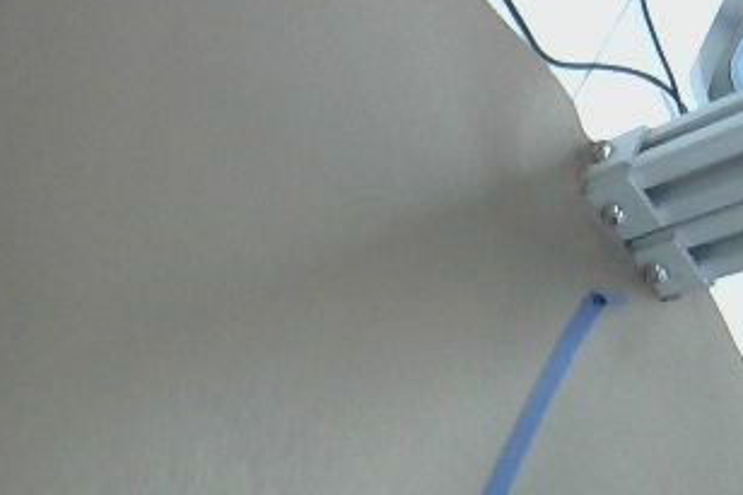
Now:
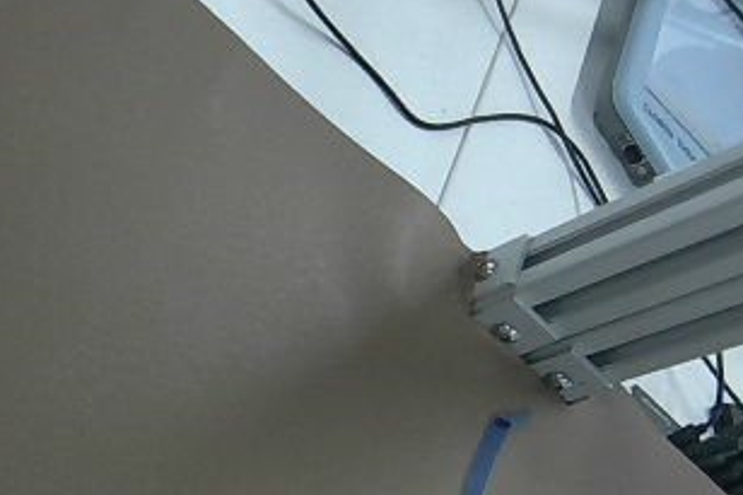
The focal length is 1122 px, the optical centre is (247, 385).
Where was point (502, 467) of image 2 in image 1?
[593, 342]
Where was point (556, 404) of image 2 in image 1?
[650, 297]
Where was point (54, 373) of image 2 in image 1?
[204, 140]
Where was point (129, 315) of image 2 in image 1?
[275, 109]
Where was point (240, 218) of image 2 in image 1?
[385, 52]
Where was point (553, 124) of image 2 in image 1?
[670, 87]
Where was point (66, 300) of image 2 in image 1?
[222, 80]
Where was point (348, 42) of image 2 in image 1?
out of view
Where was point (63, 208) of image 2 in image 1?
[231, 0]
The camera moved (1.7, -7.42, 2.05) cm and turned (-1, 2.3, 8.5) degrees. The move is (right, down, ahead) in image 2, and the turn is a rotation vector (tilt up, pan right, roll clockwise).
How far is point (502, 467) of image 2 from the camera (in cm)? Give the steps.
Same point in image 1: (593, 342)
Lens distortion: small
With the camera's turn undone = (593, 342) rotated by (1, -2.3, -8.5) degrees = (533, 276)
Shift in y = 276 - 467 = -191 px
Pixels from centre = 276 - 385 = -109 px
Depth = (focal length × move down - pixels from centre × move ahead) / shift = (1122 × (-7.42) - (-109) × 2.05) / (-191) = (-8325.24 - (-223.45)) / (-191) = -8101.79 / (-191) = 42.4 cm
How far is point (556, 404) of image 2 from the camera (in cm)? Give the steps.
Same point in image 1: (650, 297)
Lens distortion: small
With the camera's turn undone = (650, 297) rotated by (1, -2.3, -8.5) degrees = (582, 224)
Shift in y = 224 - 404 = -180 px
Pixels from centre = 224 - 385 = -161 px
Depth = (focal length × move down - pixels from centre × move ahead) / shift = (1122 × (-7.42) - (-161) × 2.05) / (-180) = (-8325.24 - (-330.05)) / (-180) = -7995.19 / (-180) = 44.4 cm
